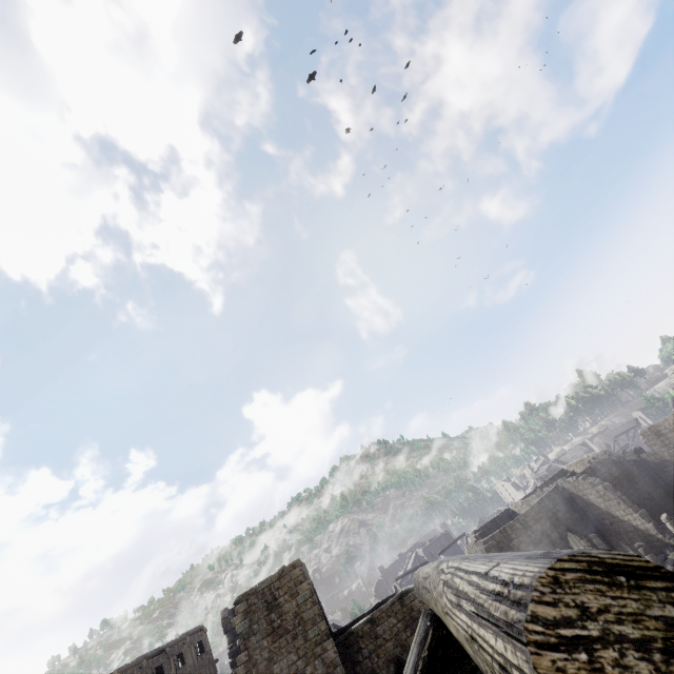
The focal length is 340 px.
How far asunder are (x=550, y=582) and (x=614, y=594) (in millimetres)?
128

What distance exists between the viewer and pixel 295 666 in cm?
1794

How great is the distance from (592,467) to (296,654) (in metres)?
31.4

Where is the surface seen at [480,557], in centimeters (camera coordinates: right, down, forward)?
(61, 94, 144)

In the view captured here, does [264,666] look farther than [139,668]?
No

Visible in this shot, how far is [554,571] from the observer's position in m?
0.77

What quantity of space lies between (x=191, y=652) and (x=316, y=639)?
60.5 ft

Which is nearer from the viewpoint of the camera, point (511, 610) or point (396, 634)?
point (511, 610)

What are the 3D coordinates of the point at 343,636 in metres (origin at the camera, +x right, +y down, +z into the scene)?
(0.40, 17.32, 19.48)

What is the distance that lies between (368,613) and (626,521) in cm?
2178

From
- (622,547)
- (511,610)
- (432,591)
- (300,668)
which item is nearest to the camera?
(511,610)

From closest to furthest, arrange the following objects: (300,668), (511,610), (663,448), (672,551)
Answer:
(511,610) < (300,668) < (672,551) < (663,448)

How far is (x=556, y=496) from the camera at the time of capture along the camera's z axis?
31266 mm

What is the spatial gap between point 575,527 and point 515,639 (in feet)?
128

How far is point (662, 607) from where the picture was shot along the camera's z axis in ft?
2.34

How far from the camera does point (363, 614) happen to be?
2256 centimetres

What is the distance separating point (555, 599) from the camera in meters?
0.74

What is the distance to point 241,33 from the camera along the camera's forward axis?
1875 inches

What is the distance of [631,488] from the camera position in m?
32.2

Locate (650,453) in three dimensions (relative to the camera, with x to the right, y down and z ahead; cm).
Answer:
(3048, 1132, 3278)

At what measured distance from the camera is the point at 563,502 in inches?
1218

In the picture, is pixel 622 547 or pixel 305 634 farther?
pixel 622 547

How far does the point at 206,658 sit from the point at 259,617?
58.3 feet
